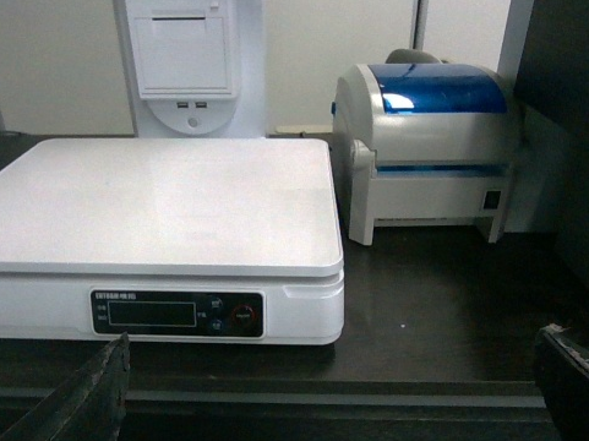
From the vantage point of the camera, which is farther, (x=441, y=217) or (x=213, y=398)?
(x=441, y=217)

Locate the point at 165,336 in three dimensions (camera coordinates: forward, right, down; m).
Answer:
(0.377, -0.099, 0.090)

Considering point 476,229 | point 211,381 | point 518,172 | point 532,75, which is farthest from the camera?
point 476,229

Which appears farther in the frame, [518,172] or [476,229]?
[476,229]

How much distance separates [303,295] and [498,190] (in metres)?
0.28

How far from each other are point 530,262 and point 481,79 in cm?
20.1

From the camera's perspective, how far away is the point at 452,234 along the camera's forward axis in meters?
0.59

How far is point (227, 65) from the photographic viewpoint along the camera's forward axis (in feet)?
1.99

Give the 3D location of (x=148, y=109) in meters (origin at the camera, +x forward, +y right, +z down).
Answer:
(0.666, -0.195, -0.148)

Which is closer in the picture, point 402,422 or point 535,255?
point 402,422

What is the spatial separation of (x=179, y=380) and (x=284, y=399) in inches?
3.30

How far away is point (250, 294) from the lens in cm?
36.9

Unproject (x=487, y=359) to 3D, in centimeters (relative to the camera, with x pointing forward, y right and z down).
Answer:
(40.7, 15.8, 11.4)

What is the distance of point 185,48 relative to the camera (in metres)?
0.60

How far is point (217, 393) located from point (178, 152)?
0.29 metres

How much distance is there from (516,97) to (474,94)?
0.04 meters

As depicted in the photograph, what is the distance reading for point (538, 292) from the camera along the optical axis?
0.49 m

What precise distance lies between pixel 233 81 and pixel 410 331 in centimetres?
37.0

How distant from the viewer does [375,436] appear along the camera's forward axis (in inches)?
16.16

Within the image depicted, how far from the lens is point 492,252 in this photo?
551 millimetres

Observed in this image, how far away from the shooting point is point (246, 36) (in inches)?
24.29

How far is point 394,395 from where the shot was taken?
390 mm

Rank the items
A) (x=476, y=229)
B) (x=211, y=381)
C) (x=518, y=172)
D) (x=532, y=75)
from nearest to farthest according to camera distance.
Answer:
1. (x=211, y=381)
2. (x=532, y=75)
3. (x=518, y=172)
4. (x=476, y=229)
